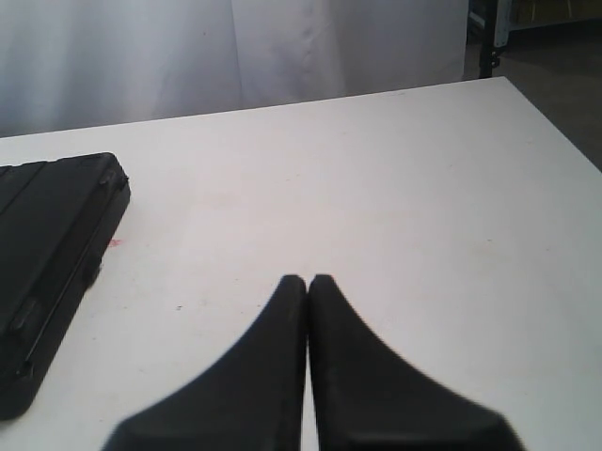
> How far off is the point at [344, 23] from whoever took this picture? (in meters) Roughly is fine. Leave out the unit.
0.78
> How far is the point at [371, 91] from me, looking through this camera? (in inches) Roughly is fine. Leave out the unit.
34
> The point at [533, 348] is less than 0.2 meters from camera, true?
no
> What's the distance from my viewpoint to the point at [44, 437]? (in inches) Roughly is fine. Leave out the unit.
12
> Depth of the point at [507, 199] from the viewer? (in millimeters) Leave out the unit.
434
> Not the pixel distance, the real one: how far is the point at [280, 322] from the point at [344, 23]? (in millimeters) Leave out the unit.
771
